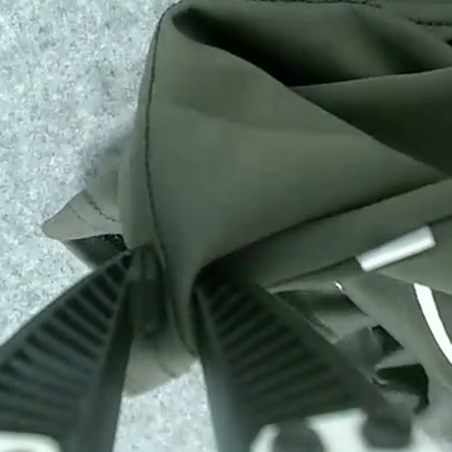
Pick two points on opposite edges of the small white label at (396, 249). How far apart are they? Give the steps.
Physical size ≈ 1.6 cm
Edge pixels: (360, 264), (433, 235)
Size in the image = √((433 - 360)² + (264 - 235)²) = 79 px
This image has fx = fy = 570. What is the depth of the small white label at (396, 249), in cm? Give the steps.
Distance = focal length × physical size / size in the image = 570 × 1.6 / 79 = 11.5 cm
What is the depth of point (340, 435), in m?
0.08
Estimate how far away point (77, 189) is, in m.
0.22
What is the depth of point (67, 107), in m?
0.21
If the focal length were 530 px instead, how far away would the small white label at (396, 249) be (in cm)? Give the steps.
Distance = focal length × physical size / size in the image = 530 × 1.6 / 79 = 10.7 cm
